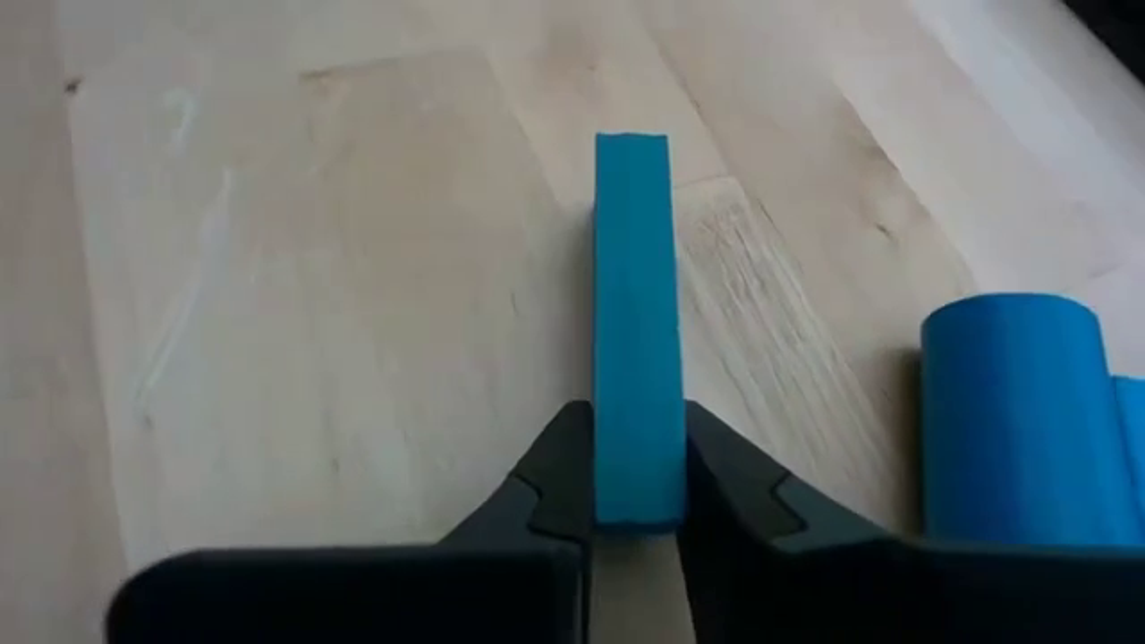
Side to side, the width of the teal bar near (x=637, y=378) is about 1.4 cm.
Measured from the camera, the teal bar near (x=637, y=378) is 9.3 cm away.
